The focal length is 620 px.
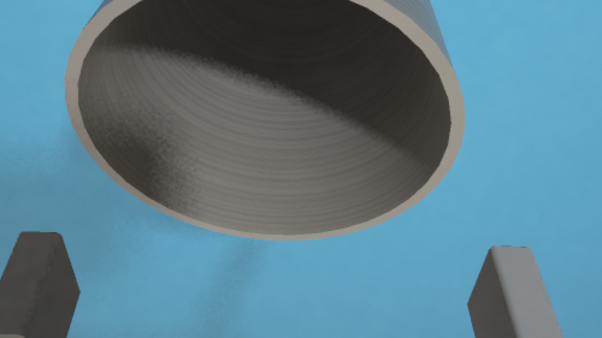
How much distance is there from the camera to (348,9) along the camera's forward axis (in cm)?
21.2

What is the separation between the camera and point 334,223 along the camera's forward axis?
0.175 metres

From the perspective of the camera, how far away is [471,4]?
0.229 m

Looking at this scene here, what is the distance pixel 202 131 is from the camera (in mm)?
187

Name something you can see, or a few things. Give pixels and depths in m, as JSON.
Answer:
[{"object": "cup", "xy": [269, 93], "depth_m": 0.203}]

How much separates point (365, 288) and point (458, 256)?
6.8 cm

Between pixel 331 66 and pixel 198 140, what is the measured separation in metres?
0.052

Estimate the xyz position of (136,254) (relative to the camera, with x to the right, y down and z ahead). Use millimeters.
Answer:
(-105, 55, 391)

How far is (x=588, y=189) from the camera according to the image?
30.9 centimetres

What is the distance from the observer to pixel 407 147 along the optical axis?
0.543 ft

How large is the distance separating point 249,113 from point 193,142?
0.076 ft

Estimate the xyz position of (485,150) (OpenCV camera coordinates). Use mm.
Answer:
(85, -8, 291)

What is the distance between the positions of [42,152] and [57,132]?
0.020 meters

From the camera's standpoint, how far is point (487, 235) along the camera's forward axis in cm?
34.6

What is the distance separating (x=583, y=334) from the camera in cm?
43.3
